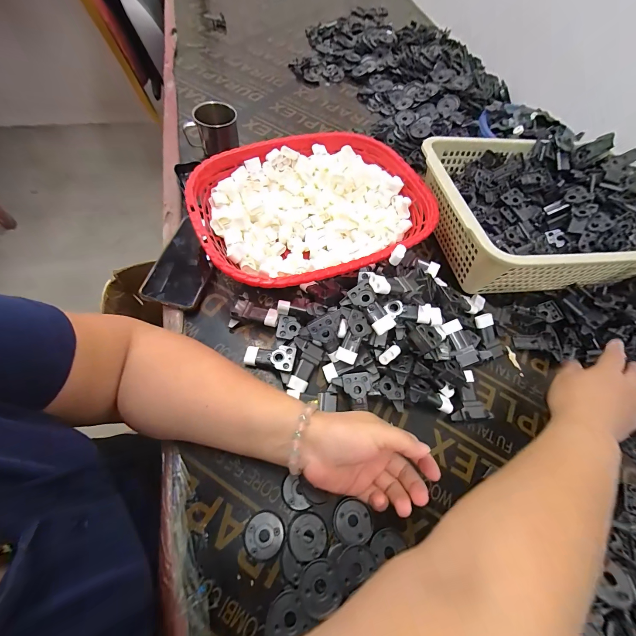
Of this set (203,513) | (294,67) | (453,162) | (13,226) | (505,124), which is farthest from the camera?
(13,226)

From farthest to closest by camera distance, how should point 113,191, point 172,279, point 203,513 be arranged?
point 113,191 → point 172,279 → point 203,513

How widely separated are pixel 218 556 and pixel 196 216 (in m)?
0.391

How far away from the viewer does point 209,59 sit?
744 millimetres

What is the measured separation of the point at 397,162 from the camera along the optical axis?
483mm

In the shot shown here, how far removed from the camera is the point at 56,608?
159 mm

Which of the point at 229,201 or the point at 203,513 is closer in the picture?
the point at 203,513

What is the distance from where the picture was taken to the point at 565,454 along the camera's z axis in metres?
0.258

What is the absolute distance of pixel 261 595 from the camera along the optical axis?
0.913 ft

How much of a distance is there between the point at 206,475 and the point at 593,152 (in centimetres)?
78.5

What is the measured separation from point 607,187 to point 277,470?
2.224ft

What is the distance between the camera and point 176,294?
397mm

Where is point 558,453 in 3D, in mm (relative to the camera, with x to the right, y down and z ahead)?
(220, 125, 261)

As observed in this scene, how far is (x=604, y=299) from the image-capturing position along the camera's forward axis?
416 millimetres

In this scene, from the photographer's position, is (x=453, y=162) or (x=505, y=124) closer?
(x=453, y=162)

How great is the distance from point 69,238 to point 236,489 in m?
1.618

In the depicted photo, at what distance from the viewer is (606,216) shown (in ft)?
1.538

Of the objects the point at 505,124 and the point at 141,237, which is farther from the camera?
the point at 141,237

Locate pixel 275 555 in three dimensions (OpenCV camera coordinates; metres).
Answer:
(-0.043, 0.243, 0.291)

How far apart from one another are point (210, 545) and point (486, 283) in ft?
1.556

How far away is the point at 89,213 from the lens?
1430 millimetres

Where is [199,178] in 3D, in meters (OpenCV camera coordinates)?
(-0.174, -0.206, 0.419)

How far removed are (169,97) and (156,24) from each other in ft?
1.957
